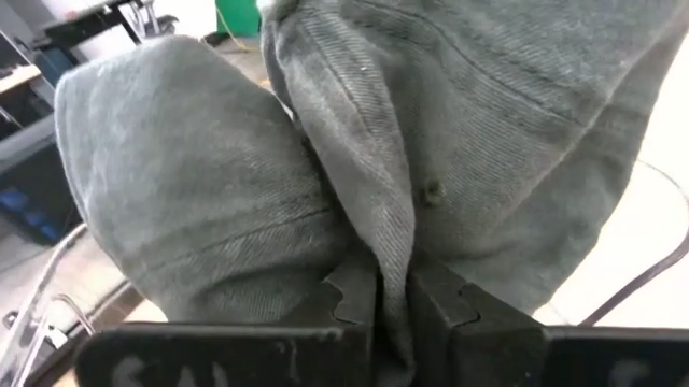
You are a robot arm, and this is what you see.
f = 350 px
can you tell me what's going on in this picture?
a black gripper is pinching a piece of worn, stitched cloth up close, with a cluttered room and some cables behind it.
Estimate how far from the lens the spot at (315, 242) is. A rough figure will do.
The spot at (315, 242) lies at roughly 104 millimetres from the camera.
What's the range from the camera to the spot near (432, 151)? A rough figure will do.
In this image, the depth of the spot near (432, 151) is roughly 100 millimetres.
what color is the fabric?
the fabric is a faded gray.
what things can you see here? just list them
gray cloth, black gripper jaws, cables, a green object, dark equipment
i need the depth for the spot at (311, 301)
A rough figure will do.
Measured from the camera, the spot at (311, 301) is 67 millimetres away.
